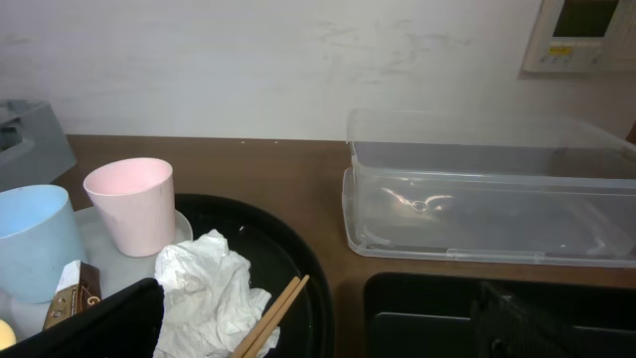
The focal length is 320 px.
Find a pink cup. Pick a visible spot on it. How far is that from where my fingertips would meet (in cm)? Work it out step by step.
Where the fingertips would meet: at (314, 296), depth ≈ 9.5 cm
Pink cup: at (144, 175), depth ≈ 34.3 cm
Ahead = object depth − fingertip depth = 34.3 − 9.5 = 24.8 cm
Right of the fingertips ≈ -18.2 cm
Down from the fingertips ≈ -3.7 cm
Straight-line distance = √(ahead² + right² + down²) = √(24.8² + (-18.2)² + (-3.7)²) = 31.0 cm
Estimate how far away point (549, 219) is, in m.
0.321
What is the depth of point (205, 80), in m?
0.582
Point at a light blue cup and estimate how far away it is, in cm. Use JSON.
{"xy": [41, 243], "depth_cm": 25.2}
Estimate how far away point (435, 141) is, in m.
0.467
